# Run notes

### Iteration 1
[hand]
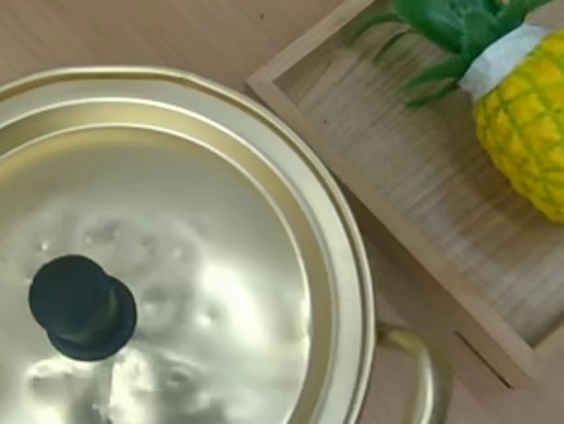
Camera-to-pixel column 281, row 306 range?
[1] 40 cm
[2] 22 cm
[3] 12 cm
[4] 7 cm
2
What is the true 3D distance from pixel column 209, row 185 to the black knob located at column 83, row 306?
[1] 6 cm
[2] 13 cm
1
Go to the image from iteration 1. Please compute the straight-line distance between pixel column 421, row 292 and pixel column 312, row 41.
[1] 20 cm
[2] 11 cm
2
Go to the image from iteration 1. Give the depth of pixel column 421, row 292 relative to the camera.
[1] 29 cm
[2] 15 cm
1

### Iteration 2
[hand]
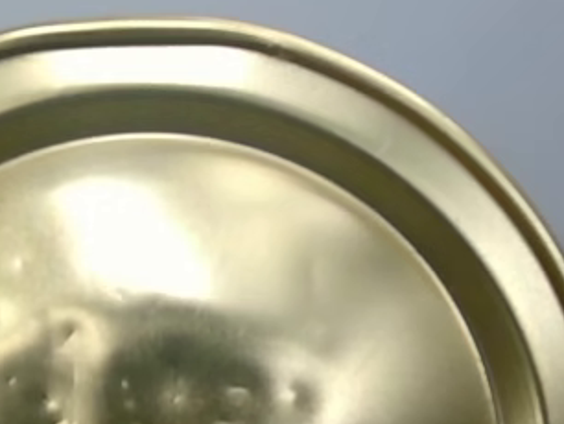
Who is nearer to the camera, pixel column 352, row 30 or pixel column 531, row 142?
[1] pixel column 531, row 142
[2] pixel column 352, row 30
2
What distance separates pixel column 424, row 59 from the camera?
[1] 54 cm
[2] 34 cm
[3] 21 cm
2
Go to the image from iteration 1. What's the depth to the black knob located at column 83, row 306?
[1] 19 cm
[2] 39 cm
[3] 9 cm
1
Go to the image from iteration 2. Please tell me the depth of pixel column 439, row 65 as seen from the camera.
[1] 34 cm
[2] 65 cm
1
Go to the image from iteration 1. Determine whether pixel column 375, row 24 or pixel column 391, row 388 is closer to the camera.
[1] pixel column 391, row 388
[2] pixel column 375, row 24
1
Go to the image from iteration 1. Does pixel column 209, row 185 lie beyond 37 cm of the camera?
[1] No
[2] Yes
1
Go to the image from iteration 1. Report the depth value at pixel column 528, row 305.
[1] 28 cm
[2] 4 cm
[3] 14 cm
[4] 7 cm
1
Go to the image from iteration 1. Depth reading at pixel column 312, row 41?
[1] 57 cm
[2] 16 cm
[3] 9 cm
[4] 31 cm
4
